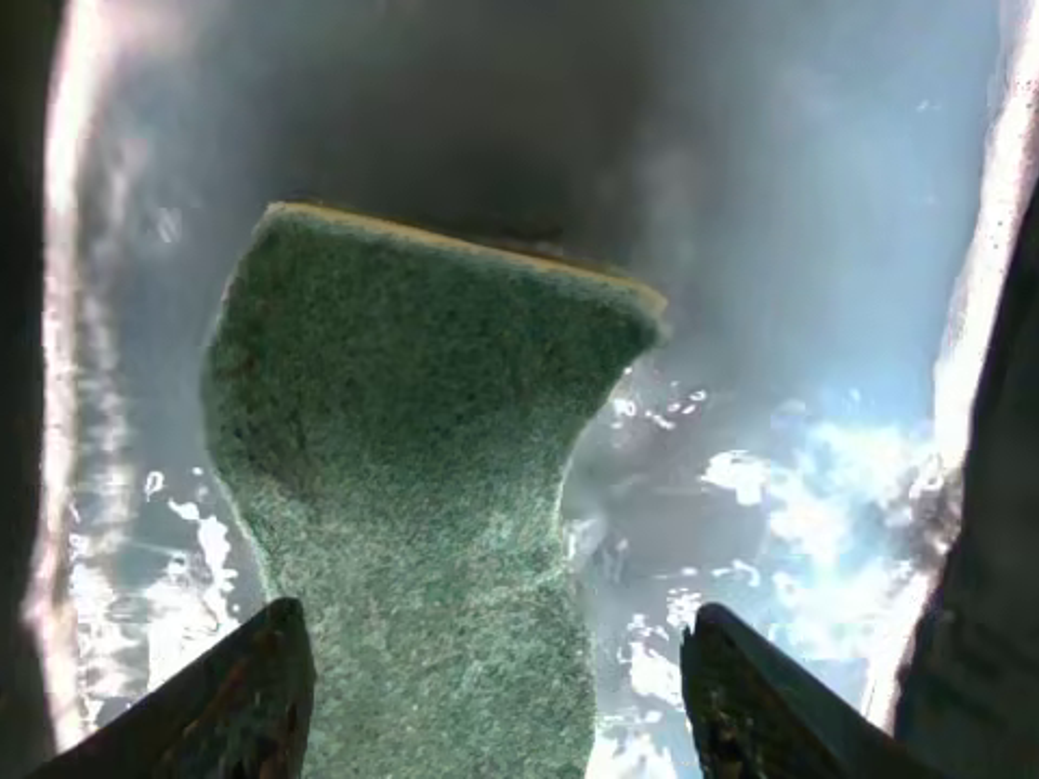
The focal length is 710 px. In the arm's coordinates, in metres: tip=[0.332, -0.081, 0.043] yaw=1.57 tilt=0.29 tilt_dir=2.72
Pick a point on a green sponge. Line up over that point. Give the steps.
Green sponge: at (408, 477)
Spot straight below the gripper: (470, 533)
Offset right in the picture ~ -0.011 m
Offset up in the picture ~ 0.011 m
Picture right, in the arm's axes = (cos(yaw), sin(yaw)) = (cos(1.57), sin(1.57)) = (0.001, 1.000)
Picture up, in the arm's axes = (-sin(yaw), cos(yaw)) = (-1.000, 0.001)
Move = offset right * picture right + offset up * picture up = -0.011 * (0.001, 1.000) + 0.011 * (-1.000, 0.001) = (-0.011, -0.011) m
Goal = tip + move = (0.332, -0.081) + (-0.011, -0.011) = (0.321, -0.092) m
Distance to move = sqrt((-0.011)**2 + (-0.011)**2) = 0.016 m
Lined up to begin with (within 0.02 m)? 0.016 < 0.02, so yes
